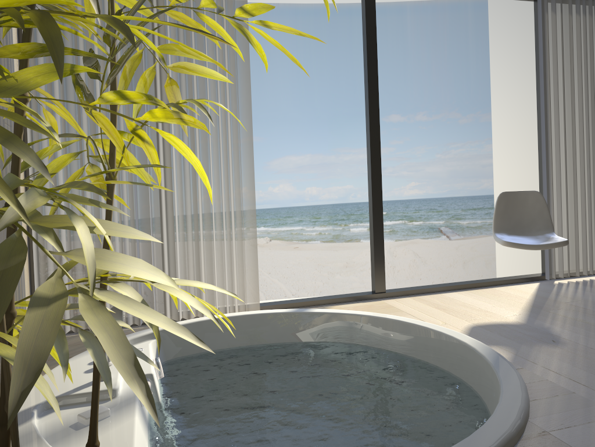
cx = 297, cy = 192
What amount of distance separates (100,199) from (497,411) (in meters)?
2.18

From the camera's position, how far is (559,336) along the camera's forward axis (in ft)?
8.07

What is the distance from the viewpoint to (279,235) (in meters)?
13.7

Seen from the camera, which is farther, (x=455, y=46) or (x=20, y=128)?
(x=455, y=46)

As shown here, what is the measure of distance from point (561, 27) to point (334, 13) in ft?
35.6

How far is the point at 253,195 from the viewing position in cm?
300

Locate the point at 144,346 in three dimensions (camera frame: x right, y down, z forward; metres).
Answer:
(-0.64, 0.64, 2.15)

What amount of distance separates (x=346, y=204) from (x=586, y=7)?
408 inches

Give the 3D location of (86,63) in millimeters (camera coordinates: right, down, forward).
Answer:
(-183, -112, 446)

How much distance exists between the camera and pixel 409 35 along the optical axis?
45.6ft

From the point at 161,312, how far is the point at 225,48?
154cm

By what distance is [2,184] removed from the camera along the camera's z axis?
0.88ft

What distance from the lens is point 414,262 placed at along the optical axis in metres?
14.0

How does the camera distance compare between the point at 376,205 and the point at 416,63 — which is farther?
the point at 416,63

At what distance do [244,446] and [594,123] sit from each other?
3416mm

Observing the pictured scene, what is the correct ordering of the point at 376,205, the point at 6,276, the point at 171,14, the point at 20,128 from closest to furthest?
1. the point at 6,276
2. the point at 20,128
3. the point at 171,14
4. the point at 376,205

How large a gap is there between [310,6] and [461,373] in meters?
13.1

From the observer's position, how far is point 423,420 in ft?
5.33

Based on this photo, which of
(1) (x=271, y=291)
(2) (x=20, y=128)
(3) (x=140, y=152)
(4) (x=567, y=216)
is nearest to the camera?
(2) (x=20, y=128)

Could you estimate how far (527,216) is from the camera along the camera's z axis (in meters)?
3.31

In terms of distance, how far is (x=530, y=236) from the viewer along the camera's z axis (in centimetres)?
326

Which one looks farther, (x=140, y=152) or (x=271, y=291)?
(x=271, y=291)

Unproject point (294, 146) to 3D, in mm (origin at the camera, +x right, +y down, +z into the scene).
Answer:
(-85, -1218, 13751)
